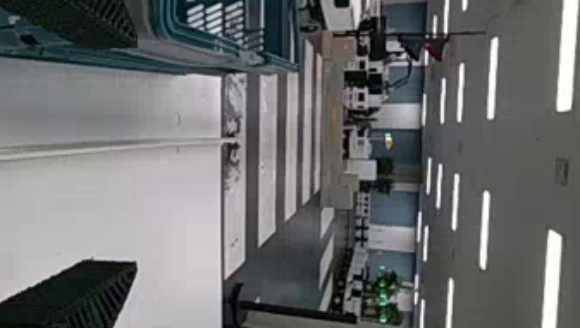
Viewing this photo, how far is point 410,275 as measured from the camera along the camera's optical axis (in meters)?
13.762

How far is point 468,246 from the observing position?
22.998 feet

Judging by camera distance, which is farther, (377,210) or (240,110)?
(377,210)

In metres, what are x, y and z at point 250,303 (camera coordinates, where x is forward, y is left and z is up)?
(2.822, 0.299, -1.049)

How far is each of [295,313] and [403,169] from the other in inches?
457.75

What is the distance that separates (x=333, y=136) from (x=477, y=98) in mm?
2677

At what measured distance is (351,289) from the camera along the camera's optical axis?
31.047 ft

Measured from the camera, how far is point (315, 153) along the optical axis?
5.962 meters

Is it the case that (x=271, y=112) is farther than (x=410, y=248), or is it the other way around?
(x=410, y=248)

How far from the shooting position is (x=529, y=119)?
4437mm

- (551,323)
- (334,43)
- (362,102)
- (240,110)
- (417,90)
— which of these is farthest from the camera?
(417,90)

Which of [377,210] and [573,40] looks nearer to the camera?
[573,40]

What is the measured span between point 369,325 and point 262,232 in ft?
3.827

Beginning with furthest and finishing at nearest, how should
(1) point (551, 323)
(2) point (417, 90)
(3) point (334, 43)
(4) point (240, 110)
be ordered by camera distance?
(2) point (417, 90) → (3) point (334, 43) → (1) point (551, 323) → (4) point (240, 110)

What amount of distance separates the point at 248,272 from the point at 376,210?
11623 millimetres

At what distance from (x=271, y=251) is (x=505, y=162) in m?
3.615

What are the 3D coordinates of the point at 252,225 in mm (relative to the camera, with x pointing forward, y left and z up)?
(3114, 316, -514)

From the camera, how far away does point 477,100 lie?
681.7 cm

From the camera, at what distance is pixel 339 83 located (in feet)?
24.887

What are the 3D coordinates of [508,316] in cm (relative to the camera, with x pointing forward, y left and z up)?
(489.1, -279.0, -195.8)

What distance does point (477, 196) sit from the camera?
662.0 cm

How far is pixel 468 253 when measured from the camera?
6.995m

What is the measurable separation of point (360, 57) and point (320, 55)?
122.44 inches
